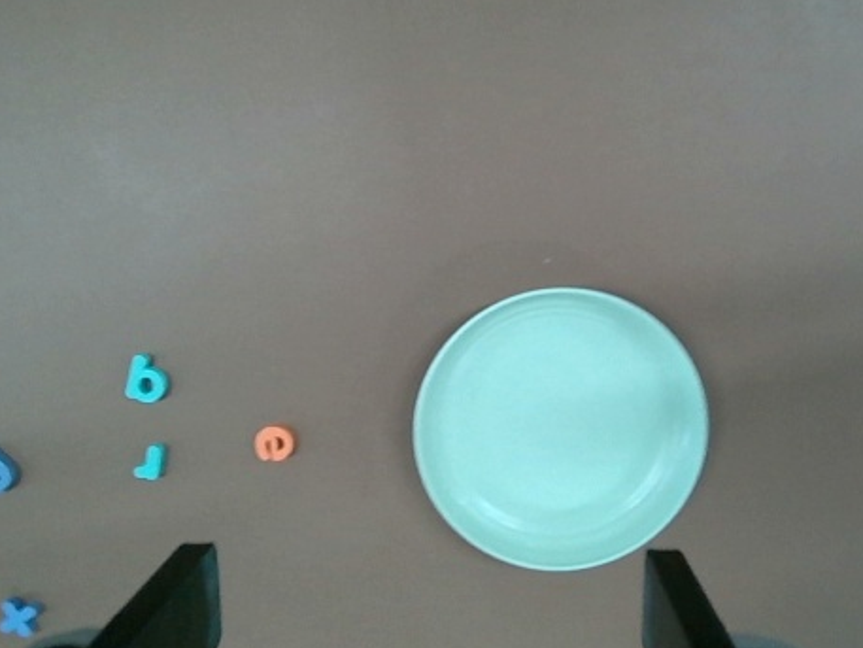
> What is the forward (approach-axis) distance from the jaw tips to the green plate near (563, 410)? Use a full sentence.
Projected onto the approach axis, the distance from the fingertips to the green plate near (563, 410) comes to 13.6 inches.
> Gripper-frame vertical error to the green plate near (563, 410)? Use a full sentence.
For the arm to point straight at the green plate near (563, 410), its up/down shift in the gripper's frame is 2.3 inches down.
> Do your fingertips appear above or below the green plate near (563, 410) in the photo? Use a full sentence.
The fingertips appear below the green plate near (563, 410) in the photo.
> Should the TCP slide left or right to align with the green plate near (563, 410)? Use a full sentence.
In the photo, the green plate near (563, 410) is found to the right of the gripper.
